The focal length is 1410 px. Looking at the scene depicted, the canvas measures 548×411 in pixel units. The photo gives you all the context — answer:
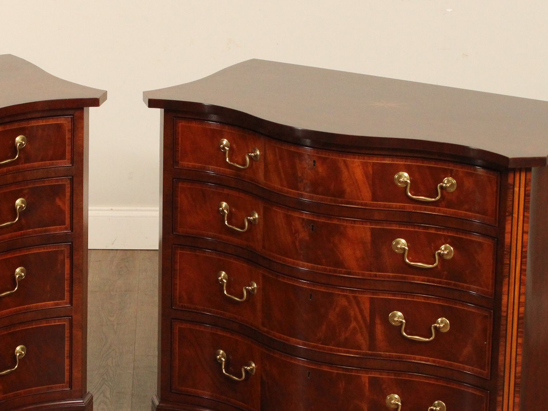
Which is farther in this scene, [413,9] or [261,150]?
[413,9]

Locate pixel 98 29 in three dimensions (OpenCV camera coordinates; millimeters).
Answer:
(-571, -573, 4587)

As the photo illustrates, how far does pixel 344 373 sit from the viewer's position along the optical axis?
9.30 ft

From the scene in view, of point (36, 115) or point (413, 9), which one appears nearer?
point (36, 115)

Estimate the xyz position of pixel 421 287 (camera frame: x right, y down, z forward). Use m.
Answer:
(0.28, 0.16, 2.75)

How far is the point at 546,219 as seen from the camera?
8.85 feet

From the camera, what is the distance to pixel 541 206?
267 centimetres

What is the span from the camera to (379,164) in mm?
2707

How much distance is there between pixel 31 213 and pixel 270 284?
20.5 inches

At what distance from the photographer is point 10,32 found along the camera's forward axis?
4.56 metres

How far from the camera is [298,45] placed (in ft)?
15.2

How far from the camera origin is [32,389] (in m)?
3.05

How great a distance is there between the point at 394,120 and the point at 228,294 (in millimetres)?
509

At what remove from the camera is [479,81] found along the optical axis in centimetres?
471

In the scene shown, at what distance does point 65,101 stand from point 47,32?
1746 millimetres

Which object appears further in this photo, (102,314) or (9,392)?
(102,314)

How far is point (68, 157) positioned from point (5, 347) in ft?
1.40

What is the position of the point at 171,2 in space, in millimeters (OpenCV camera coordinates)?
(-331, -656, 4583)

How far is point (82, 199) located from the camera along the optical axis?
3.00m

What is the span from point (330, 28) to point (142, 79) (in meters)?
0.63

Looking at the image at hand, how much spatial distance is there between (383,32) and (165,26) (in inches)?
27.8
